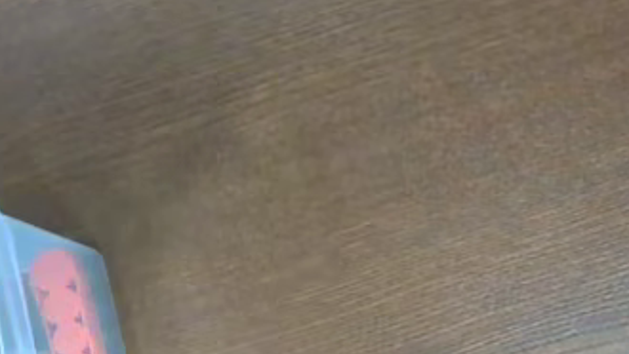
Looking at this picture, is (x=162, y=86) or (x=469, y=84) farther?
(x=162, y=86)

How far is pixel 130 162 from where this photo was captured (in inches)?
12.36

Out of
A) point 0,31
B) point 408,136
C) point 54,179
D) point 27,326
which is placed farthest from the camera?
point 0,31

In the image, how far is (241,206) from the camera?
0.301 metres

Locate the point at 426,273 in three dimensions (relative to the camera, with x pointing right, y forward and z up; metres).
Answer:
(0.052, 0.280, -0.044)

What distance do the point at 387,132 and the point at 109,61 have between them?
0.480 ft

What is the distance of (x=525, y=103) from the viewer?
0.952ft

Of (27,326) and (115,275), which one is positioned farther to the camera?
(115,275)

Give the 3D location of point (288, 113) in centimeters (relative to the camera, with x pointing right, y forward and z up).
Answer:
(-1.2, 30.7, 3.1)

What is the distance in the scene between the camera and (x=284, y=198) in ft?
0.978

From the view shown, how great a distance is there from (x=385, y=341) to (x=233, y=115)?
0.131 metres

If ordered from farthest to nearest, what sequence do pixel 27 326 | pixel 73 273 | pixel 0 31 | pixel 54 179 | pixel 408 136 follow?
pixel 0 31 → pixel 54 179 → pixel 408 136 → pixel 73 273 → pixel 27 326

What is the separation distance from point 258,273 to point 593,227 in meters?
0.157

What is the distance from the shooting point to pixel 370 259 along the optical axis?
0.286 m

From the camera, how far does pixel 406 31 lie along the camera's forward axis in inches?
12.11

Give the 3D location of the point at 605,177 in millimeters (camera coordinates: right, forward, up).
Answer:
(137, 277, -1)

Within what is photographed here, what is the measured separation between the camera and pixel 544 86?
0.291 meters

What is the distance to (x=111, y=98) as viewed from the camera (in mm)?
323

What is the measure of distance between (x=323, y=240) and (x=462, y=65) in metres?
0.109

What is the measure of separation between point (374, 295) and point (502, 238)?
0.211 ft

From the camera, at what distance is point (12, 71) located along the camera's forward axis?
33.4 cm

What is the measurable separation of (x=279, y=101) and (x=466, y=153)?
0.095m

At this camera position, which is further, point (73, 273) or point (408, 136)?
point (408, 136)
